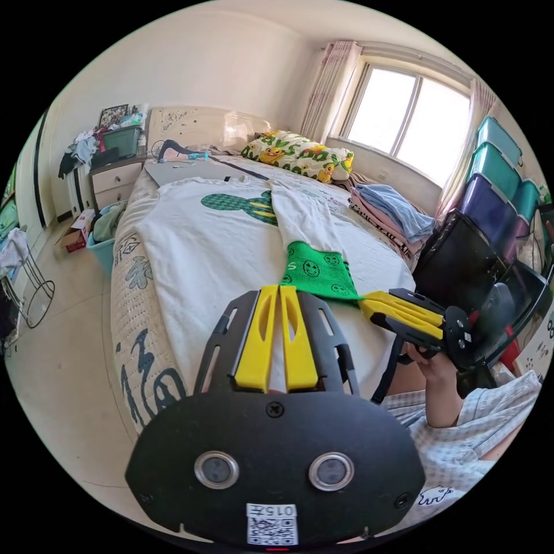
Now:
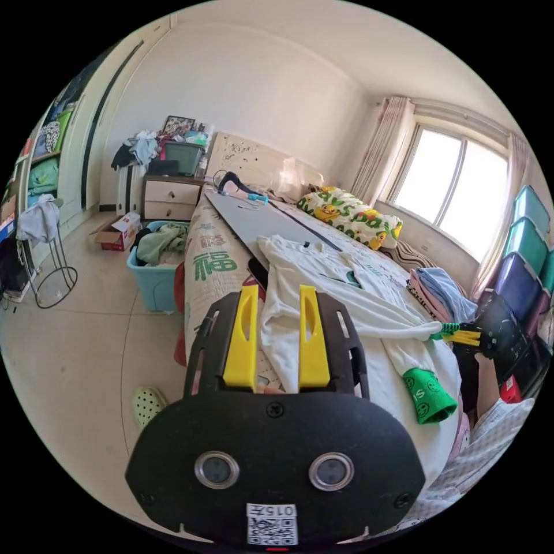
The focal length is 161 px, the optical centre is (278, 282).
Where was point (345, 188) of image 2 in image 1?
[292, 130]
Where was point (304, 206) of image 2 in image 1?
[249, 153]
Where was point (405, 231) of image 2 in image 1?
[359, 162]
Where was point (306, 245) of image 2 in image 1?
[226, 179]
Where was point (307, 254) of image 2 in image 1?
[223, 185]
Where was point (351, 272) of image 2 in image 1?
[269, 191]
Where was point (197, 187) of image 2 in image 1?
[139, 164]
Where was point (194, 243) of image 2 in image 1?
[128, 204]
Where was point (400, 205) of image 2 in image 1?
[352, 139]
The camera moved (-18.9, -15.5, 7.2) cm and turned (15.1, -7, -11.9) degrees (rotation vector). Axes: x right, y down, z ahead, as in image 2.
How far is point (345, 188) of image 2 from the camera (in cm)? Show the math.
In image 1: (292, 130)
Lens distortion: too large to triangulate
Depth by eye ≈ 255.2 cm
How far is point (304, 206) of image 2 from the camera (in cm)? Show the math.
In image 1: (249, 153)
Lens distortion: too large to triangulate
Depth by eye ≈ 189.2 cm
